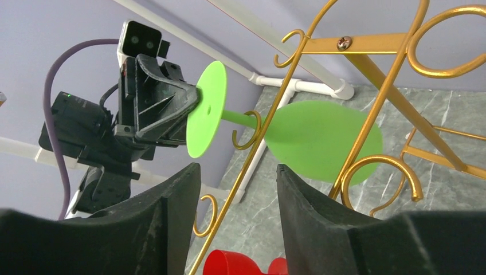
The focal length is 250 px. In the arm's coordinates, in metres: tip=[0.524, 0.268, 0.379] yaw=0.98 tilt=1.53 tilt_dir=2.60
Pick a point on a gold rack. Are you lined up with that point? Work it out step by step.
Gold rack: pixel (397, 44)
Going straight down, the gripper lands at: (446, 253)
Gap right in the picture ≈ 0.097 m (as if seen from straight overhead; perspective puts the point's pixel left of the landing spot)
Gap up in the picture ≈ 0.041 m
Picture right, in the arm's axes = (cos(yaw), sin(yaw)) = (cos(0.98), sin(0.98)) = (0.557, 0.830)
Picture up, in the arm's axes = (-sin(yaw), cos(yaw)) = (-0.830, 0.557)
Move = gap right * picture right + gap up * picture up = 0.097 * (0.557, 0.830) + 0.041 * (-0.830, 0.557) = (0.020, 0.103) m
Goal = tip + move = (0.524, 0.268) + (0.020, 0.103) = (0.544, 0.371) m
Distance to move = sqrt(0.020^2 + 0.103^2) = 0.105 m
Lined up (within 0.02 m)? 0.105 >= 0.02, so no
